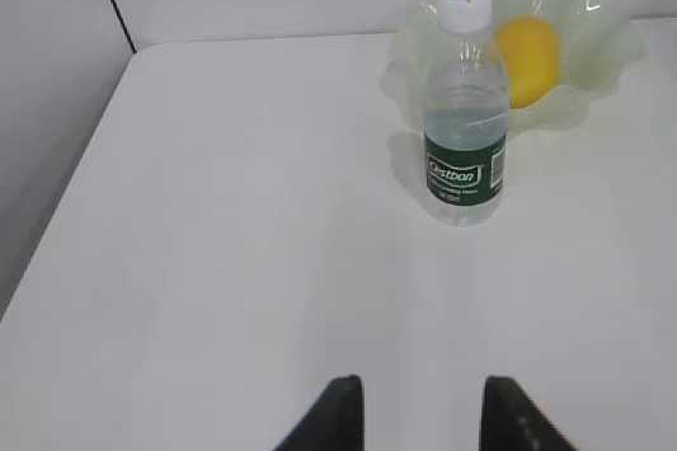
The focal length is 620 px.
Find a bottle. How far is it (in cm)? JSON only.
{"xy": [466, 97], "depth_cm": 39.8}
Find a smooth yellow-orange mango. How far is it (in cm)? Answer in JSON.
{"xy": [526, 40], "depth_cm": 53.5}
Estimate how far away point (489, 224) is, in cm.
47.7
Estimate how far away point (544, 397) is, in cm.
38.0
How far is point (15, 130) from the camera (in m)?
0.547
